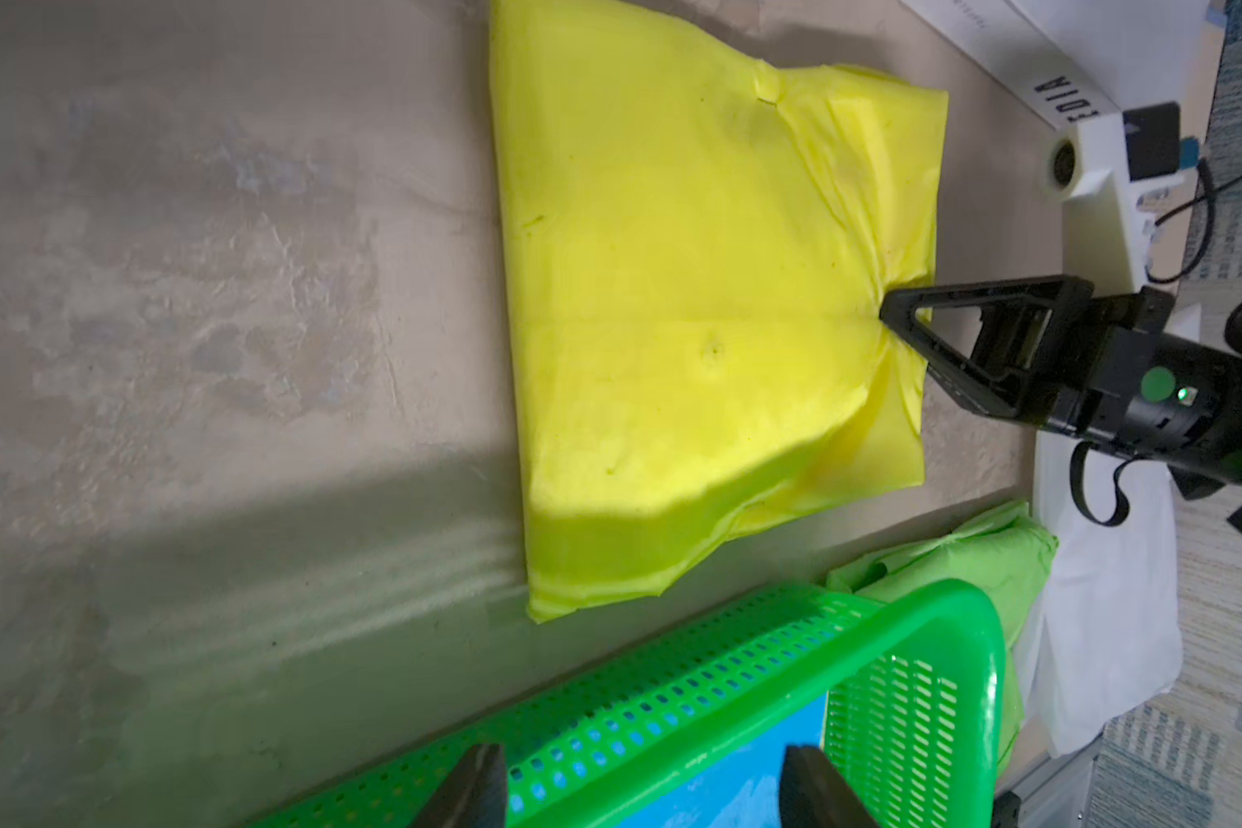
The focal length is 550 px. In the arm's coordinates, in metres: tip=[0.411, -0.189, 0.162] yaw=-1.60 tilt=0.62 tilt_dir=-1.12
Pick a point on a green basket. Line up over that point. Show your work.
Green basket: pixel (627, 728)
Going straight down, the gripper lands at: (460, 537)
Error right in the picture ≈ 0.037 m
Error up in the picture ≈ -0.053 m
Picture right, in the arm's axes = (cos(yaw), sin(yaw)) = (cos(-1.60), sin(-1.60)) = (-0.029, -1.000)
Picture up, in the arm's axes = (-sin(yaw), cos(yaw)) = (1.000, -0.029)
Move = error right * picture right + error up * picture up = 0.037 * (-0.029, -1.000) + (-0.053) * (1.000, -0.029) = (-0.054, -0.035) m
New position = tip + move = (0.411, -0.189) + (-0.054, -0.035) = (0.357, -0.224) m
Distance to move = sqrt((-0.054)^2 + (-0.035)^2) = 0.064 m
Lined up before the move (within 0.02 m)? 0.064 >= 0.02, so no
